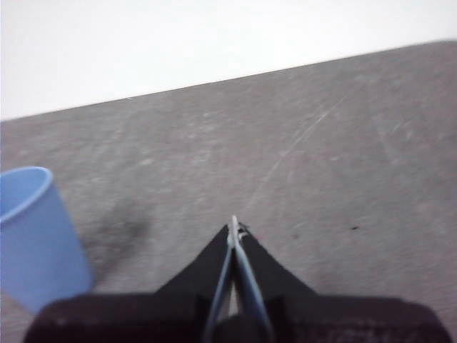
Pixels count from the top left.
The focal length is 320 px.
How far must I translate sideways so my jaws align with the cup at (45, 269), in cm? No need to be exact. Just about 14 centimeters to the left.
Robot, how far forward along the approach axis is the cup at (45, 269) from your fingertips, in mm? 85 millimeters along the approach axis.
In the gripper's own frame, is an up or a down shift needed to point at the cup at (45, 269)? Go down.
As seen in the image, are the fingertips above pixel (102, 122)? No.
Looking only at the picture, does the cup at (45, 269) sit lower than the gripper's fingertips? Yes.
